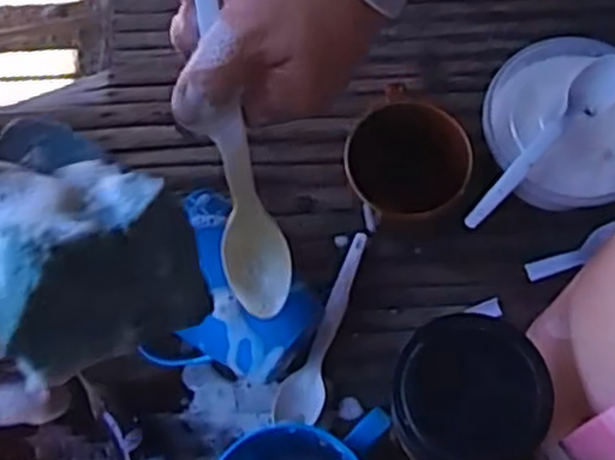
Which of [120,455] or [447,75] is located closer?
[120,455]

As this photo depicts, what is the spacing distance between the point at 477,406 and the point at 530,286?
220 millimetres

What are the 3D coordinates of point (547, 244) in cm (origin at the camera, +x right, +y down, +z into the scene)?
(16.9, 1.0, 57.3)

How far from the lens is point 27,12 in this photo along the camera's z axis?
1086 millimetres

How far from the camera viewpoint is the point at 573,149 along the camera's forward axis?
0.531 meters

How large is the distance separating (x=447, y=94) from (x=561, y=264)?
0.496 ft

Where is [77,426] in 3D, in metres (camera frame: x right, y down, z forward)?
(-0.153, 0.130, 0.556)

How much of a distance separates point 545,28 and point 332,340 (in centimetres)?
28.8

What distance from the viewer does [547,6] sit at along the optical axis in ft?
2.080

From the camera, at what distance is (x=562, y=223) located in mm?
578

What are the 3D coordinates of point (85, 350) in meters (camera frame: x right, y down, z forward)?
(-0.069, 0.037, 0.259)

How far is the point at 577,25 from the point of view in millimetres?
621

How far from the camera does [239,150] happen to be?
0.331 metres

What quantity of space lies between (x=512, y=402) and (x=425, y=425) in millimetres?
39

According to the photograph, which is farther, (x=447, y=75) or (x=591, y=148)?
(x=447, y=75)

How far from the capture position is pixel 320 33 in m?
0.284

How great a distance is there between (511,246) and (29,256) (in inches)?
15.89

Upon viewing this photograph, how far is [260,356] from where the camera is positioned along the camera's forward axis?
499mm

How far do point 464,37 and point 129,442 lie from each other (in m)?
0.379

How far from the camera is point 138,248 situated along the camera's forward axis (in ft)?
0.838
